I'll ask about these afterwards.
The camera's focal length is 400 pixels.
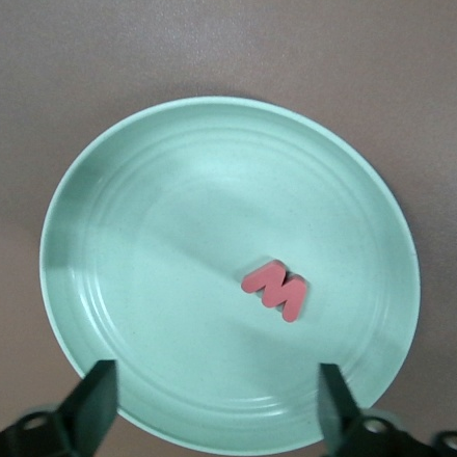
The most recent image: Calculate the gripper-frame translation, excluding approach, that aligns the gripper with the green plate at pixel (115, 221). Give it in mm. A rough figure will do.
Go 62 mm left and 65 mm up.
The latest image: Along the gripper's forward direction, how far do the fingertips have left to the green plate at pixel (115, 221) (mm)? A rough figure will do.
Estimated 69 mm.
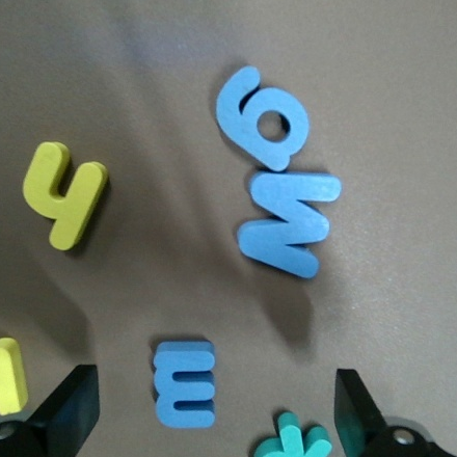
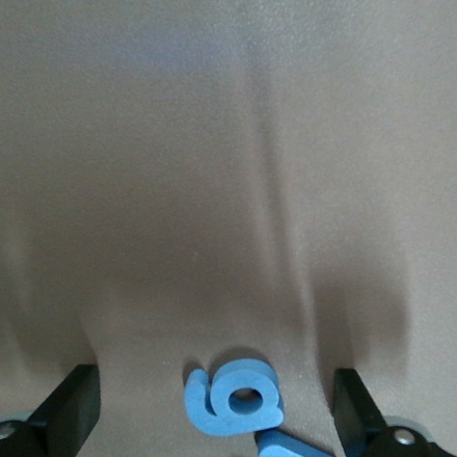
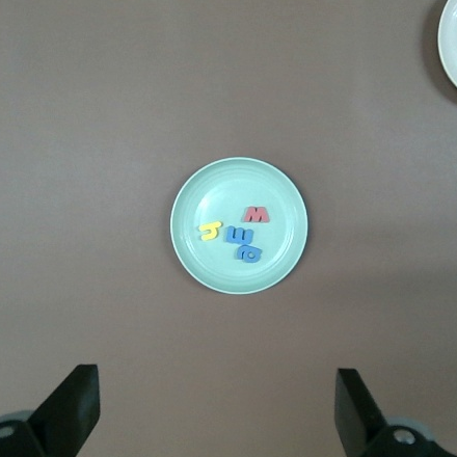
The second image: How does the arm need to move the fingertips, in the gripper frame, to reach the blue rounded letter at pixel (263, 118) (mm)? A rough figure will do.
Approximately 17 mm right, 105 mm up and 15 mm back.
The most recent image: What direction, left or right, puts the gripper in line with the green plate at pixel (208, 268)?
Looks like left.
